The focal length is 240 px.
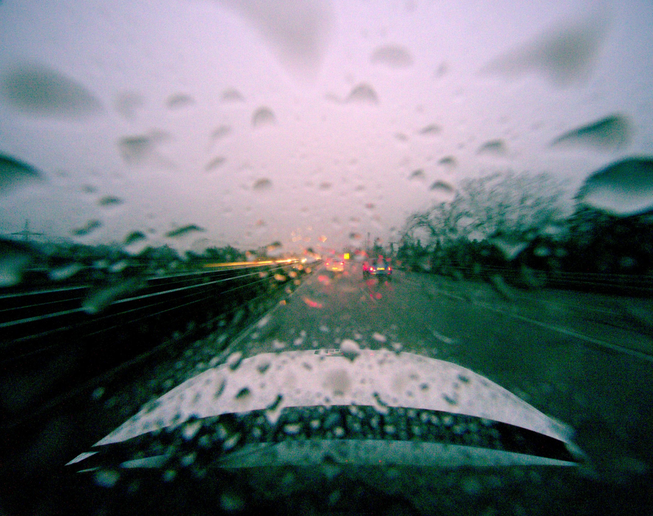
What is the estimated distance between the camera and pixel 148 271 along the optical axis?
20.9 metres

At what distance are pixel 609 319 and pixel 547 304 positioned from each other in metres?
1.97

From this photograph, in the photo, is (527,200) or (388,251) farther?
(527,200)

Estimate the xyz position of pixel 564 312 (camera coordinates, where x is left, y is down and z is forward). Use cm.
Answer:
(-630, 148, 660)

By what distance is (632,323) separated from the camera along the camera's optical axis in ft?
18.2

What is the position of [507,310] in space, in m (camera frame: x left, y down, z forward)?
(-5.03, 1.52, 6.95)

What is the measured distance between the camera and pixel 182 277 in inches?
273

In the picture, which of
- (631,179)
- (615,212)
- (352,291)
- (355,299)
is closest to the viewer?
(355,299)

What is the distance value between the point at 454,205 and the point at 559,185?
10.7m

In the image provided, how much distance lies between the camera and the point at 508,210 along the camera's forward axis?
24.2m

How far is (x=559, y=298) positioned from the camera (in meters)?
8.86

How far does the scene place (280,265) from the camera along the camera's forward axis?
20491 millimetres

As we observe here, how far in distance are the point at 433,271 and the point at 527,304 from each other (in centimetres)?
1488

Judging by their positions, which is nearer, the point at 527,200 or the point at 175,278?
the point at 175,278

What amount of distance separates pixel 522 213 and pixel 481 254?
32.9 ft

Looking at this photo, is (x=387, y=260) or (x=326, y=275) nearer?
(x=387, y=260)

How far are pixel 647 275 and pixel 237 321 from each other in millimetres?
15130

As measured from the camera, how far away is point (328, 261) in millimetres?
22343

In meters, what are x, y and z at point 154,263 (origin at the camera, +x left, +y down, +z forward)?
(18.24, 0.70, 25.27)

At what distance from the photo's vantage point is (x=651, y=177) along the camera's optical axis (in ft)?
94.8

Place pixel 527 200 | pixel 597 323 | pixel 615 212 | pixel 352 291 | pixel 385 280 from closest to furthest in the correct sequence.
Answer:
pixel 597 323 < pixel 352 291 < pixel 385 280 < pixel 615 212 < pixel 527 200

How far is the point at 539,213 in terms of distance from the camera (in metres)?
22.9

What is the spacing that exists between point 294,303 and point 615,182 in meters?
46.5
